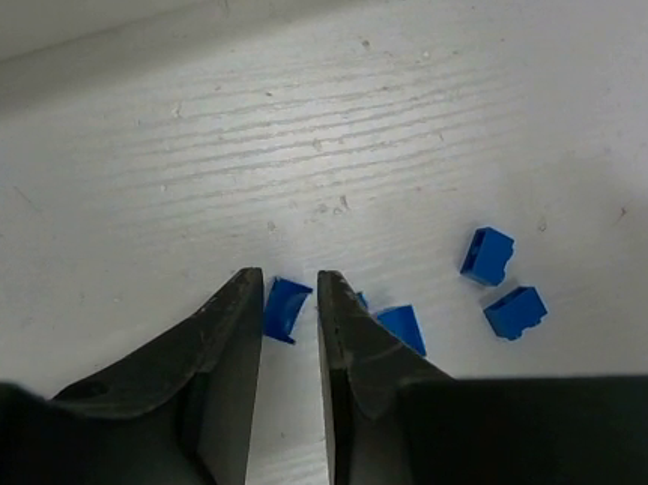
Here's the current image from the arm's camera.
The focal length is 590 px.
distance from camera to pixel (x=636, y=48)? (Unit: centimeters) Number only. 20.7
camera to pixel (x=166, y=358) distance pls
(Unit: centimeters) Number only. 8.9
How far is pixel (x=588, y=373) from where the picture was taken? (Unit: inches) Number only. 7.6
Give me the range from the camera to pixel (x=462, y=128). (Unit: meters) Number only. 0.188
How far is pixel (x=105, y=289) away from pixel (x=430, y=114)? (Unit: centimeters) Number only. 11.0
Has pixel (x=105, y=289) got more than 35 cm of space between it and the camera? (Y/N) N.
